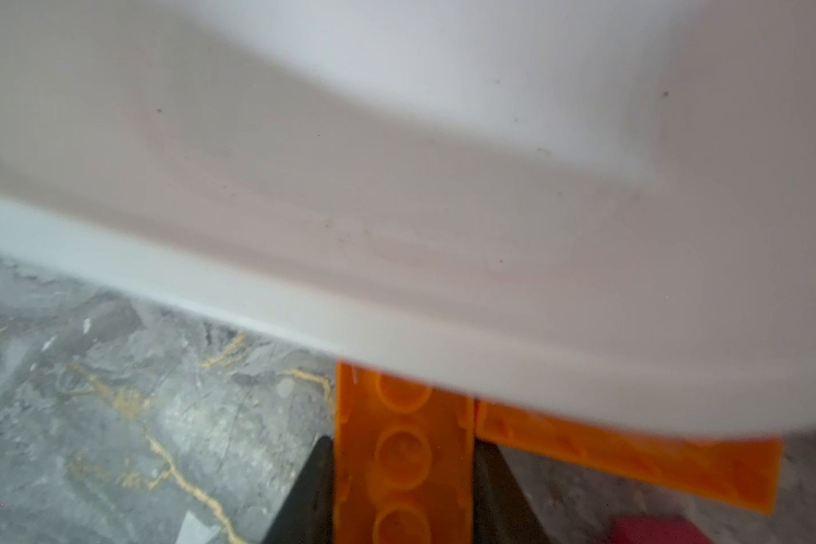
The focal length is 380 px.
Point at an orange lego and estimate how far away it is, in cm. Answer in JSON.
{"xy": [404, 439], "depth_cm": 8.2}
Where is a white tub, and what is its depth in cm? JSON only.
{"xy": [559, 157], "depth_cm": 9.9}
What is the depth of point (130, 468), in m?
0.104
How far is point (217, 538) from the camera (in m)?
0.101
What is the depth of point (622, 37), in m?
0.100
